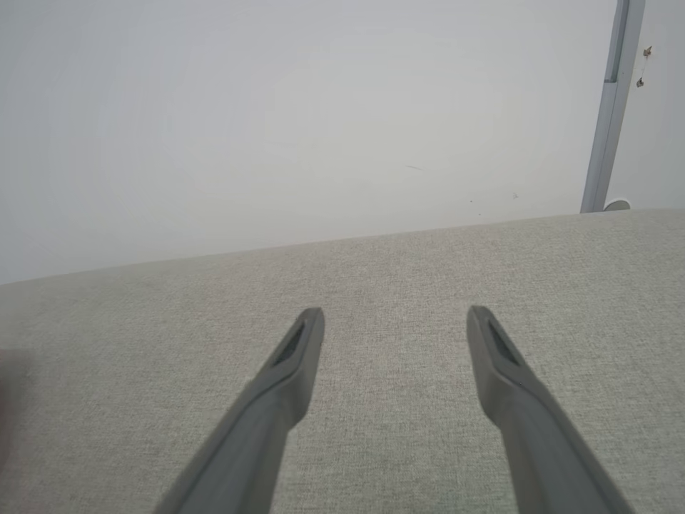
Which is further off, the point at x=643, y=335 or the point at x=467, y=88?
the point at x=467, y=88

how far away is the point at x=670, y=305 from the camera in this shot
22.5 centimetres

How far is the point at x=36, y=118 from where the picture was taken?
53.0 centimetres

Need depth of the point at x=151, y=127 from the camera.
52.0 centimetres

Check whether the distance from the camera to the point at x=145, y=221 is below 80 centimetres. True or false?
true

